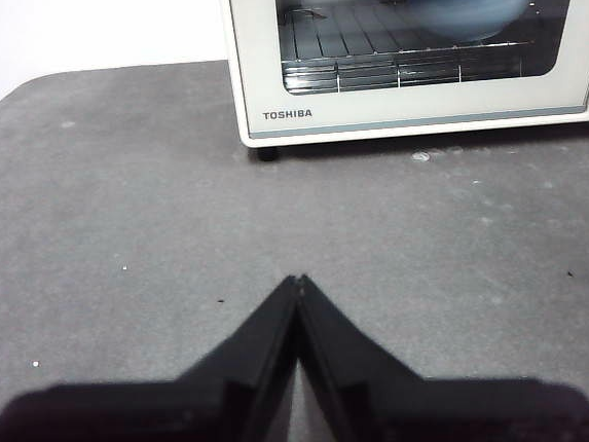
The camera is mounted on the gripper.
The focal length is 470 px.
Q1. Must the jaws be moved left so they line up with the glossy blue bowl located at (466, 2)? Return a boolean.
A1. false

Q2. What is the forward (approach-axis) distance from the jaw tips to the glossy blue bowl located at (466, 2)? Give it in centimeters. Leave out the unit.
A2. 27.0

